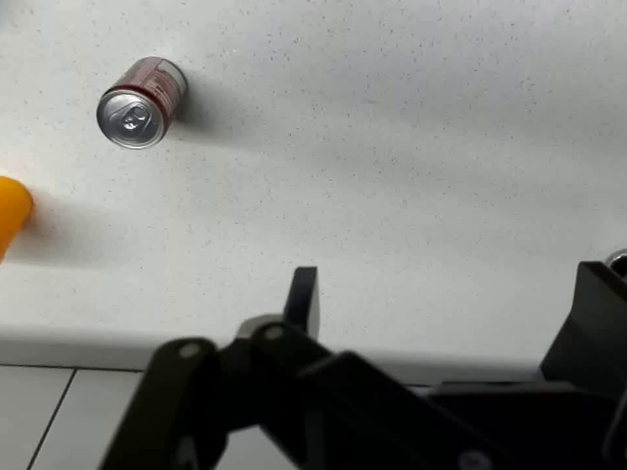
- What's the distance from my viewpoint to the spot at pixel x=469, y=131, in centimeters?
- 53 centimeters
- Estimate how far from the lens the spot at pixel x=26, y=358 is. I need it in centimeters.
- 74 centimeters
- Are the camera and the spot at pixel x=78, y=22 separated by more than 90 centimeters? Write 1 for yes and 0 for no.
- 0
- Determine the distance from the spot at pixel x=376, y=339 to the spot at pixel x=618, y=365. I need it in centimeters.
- 62 centimeters
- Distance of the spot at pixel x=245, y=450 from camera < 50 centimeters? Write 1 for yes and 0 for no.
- 0
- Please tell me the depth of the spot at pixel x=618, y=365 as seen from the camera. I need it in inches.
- 5 inches
